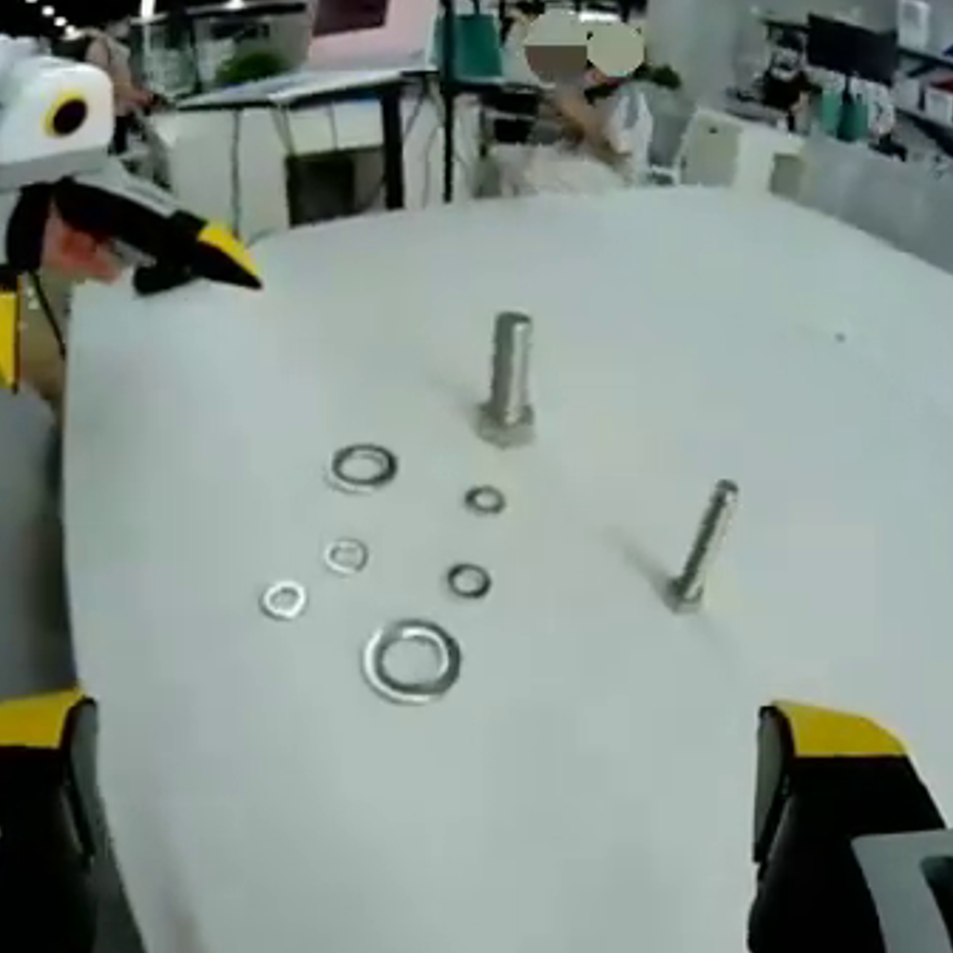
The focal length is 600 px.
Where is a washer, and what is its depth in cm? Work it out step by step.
Location: (415, 631)
Opposite edges: (364, 660), (460, 660)
Span in the image = 460 - 364 = 96 px
Real span ≈ 3.7 cm
Depth = focal length * real span / span in the image = 600 * 3.7 / 96 = 23.1 cm
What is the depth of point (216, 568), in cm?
25.2
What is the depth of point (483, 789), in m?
0.18
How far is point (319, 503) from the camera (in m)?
0.28
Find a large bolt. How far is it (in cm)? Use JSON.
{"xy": [503, 421], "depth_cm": 31.2}
